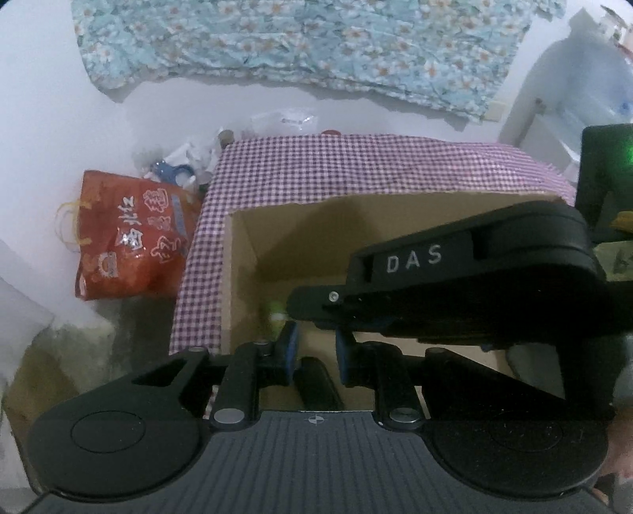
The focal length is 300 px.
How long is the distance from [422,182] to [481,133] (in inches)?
29.38

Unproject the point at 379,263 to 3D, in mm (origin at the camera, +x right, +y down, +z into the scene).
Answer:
(20, 1, 95)

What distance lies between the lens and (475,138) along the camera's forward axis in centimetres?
87.4

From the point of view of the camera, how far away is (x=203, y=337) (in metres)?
0.26

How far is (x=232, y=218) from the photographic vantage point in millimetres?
189

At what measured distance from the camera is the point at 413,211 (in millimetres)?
217

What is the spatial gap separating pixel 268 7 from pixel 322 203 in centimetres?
64.8

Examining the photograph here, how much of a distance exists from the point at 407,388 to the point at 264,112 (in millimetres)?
898

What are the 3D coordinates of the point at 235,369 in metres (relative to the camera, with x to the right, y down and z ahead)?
(-0.026, 0.033, 0.084)

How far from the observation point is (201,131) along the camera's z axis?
83.6 centimetres

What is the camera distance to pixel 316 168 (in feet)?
1.18

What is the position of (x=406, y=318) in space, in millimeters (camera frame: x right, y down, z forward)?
(31, 20, 101)

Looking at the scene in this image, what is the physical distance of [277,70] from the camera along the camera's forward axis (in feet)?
2.21

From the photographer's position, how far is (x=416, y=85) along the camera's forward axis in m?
0.70

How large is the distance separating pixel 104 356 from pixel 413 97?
117.7cm

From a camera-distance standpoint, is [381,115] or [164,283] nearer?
[164,283]

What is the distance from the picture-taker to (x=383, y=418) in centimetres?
6.1

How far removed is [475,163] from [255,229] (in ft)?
1.09

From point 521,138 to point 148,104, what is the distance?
50.07 inches

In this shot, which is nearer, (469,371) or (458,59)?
(469,371)

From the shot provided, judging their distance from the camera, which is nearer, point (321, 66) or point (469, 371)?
point (469, 371)

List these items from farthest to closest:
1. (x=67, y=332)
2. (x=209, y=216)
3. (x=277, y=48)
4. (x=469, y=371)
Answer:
(x=67, y=332) > (x=277, y=48) > (x=209, y=216) > (x=469, y=371)

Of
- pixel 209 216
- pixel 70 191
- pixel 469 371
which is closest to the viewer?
pixel 469 371
